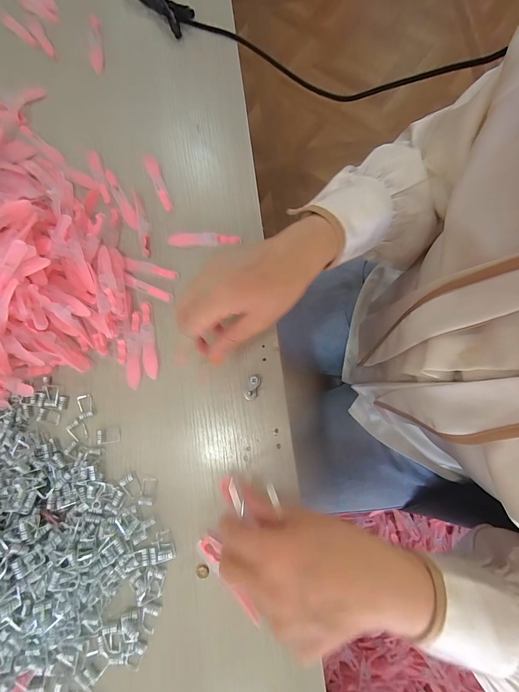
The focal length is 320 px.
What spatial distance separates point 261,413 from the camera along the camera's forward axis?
30.4 centimetres

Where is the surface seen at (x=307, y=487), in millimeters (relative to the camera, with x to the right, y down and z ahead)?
(71, 212, 473)

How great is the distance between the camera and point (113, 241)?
1.126 ft

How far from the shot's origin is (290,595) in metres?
0.19

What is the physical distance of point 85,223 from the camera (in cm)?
34.0

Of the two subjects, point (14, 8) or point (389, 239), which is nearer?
point (389, 239)

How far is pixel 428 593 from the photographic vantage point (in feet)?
0.67

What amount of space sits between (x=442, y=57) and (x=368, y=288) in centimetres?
137.0

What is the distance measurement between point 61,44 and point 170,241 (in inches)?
12.98

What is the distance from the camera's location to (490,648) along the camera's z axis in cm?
21.3

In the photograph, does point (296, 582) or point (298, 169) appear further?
point (298, 169)

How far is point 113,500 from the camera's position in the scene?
0.30 metres

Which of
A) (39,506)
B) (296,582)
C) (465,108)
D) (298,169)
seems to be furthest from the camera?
(298,169)

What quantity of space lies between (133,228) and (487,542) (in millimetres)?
476

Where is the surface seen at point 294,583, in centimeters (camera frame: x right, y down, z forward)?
(2.2, 14.8, 19.6)

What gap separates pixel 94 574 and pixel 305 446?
0.973 ft

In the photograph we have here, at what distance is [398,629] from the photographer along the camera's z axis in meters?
0.20

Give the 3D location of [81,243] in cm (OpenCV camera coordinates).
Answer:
(-18.4, -10.6, 32.6)

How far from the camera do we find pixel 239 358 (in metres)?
0.31

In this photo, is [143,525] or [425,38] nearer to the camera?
[143,525]

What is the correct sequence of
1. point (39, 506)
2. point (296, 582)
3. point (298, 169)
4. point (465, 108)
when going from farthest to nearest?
point (298, 169) > point (39, 506) > point (465, 108) > point (296, 582)

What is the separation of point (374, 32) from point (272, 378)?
1.60 metres

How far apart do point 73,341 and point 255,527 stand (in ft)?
0.83
